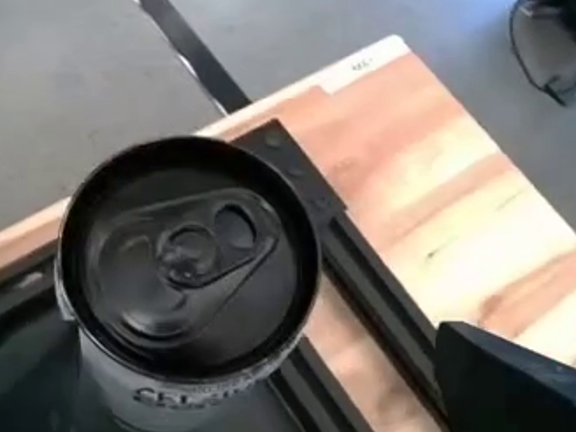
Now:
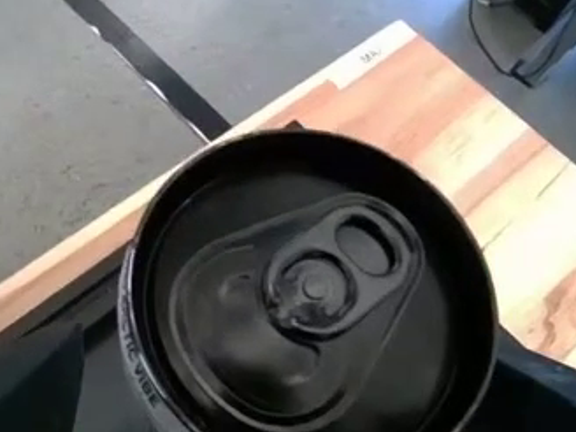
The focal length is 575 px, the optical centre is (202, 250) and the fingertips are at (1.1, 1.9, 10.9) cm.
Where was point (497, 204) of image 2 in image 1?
[459, 212]
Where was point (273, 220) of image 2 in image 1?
[173, 201]
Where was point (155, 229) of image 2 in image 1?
[89, 199]
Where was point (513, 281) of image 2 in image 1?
[455, 284]
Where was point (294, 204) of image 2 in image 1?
[193, 191]
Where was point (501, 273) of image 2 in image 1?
[443, 275]
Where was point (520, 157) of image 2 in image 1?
[484, 174]
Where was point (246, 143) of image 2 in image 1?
[164, 143]
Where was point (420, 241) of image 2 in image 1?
[281, 227]
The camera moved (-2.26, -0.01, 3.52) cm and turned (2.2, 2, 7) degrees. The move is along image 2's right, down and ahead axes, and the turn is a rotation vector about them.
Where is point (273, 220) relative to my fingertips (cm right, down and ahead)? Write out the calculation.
In image 1: (173, 201)
Lens distortion: small
Corrected for the turn = (173, 201) rotated by (-2.2, -2, -7) degrees = (149, 228)
Shift in x = 149 - 273 = -124 px
Pixels from centre = 149 - 202 = -53 px
Depth = (focal length · move right - pixels from centre · move ahead) / shift = (575 · (-2.26) - (-53) · 3.52) / (-124) = (-1299.5 - (-186.56)) / (-124) = -1112.94 / (-124) = 9.0 cm
Right of the camera = (x - centre x) · depth / focal length = (273 - 202) · 9.0 / 575 = 1.1 cm
Down from the camera = (y - centre y) · depth / focal length = (220 - 250) · 9.0 / 575 = -0.5 cm
From the fingertips = (right, down, depth) - fingertips = (1.1, -0.5, 9.0) - (1.1, 1.9, 10.9) = (0.0, -2.4, -1.9) cm
Is that point where the fingertips would close? no
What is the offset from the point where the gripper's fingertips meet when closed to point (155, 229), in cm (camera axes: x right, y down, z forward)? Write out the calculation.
In image 1: (89, 199)
Lens distortion: small
Corrected for the turn = (89, 199) rotated by (-2.2, -2, -7) degrees = (64, 236)
Shift in x = 64 - 155 = -91 px
Pixels from centre = 64 - 202 = -138 px
Depth = (focal length · move right - pixels from centre · move ahead) / shift = (575 · (-2.26) - (-138) · 3.52) / (-91) = (-1299.5 - (-485.76)) / (-91) = -813.74 / (-91) = 8.9 cm
Right of the camera = (x - centre x) · depth / focal length = (155 - 202) · 8.9 / 575 = -0.7 cm
Down from the camera = (y - centre y) · depth / focal length = (229 - 250) · 8.9 / 575 = -0.3 cm
From the fingertips = (right, down, depth) - fingertips = (-0.7, -0.3, 8.9) - (1.1, 1.9, 10.9) = (-1.8, -2.2, -2.0) cm
Is that point where the fingertips would close? no
